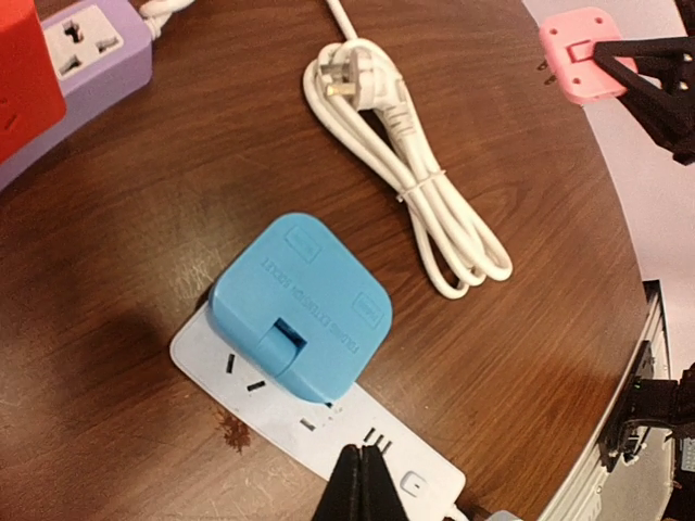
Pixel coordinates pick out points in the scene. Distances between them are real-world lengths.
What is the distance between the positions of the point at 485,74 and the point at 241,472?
35.4 cm

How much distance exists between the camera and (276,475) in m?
0.159

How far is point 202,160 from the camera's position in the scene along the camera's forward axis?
16.2 centimetres

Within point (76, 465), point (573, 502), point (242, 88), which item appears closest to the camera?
point (76, 465)

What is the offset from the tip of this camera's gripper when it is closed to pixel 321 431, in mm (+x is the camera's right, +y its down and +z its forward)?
(-16, 16, 53)

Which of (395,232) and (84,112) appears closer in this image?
(84,112)

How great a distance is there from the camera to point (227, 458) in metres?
0.150

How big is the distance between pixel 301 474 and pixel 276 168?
0.158m

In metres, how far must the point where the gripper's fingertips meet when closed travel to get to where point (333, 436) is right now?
0.060

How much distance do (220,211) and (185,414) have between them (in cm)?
9.6

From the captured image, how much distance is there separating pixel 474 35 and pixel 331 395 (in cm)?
34.1

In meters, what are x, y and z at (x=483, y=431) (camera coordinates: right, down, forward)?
(0.089, 0.113, 0.231)

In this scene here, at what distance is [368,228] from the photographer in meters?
0.203

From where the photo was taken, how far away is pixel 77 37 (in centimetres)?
10.6

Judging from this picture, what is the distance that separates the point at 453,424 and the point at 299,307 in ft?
0.483

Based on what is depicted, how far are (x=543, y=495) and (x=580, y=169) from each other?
1.137ft

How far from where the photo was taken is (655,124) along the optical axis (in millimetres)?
180

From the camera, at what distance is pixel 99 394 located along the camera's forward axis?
12.6cm

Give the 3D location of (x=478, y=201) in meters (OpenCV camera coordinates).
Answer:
(0.088, -0.051, 0.253)

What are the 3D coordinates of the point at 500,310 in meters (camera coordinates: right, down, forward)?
(0.104, 0.029, 0.250)

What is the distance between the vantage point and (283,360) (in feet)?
0.415

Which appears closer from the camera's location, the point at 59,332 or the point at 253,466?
the point at 59,332

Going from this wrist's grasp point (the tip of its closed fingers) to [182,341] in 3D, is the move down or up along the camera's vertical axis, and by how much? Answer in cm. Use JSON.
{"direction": "up", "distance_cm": 2.7}

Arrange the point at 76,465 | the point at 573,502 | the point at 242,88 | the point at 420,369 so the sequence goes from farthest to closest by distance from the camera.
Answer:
the point at 573,502
the point at 420,369
the point at 242,88
the point at 76,465

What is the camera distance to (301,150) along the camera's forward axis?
0.188 m

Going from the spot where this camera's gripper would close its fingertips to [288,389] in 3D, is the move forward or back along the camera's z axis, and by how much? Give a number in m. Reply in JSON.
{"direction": "forward", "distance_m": 0.038}

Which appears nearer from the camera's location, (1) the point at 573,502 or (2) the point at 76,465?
(2) the point at 76,465
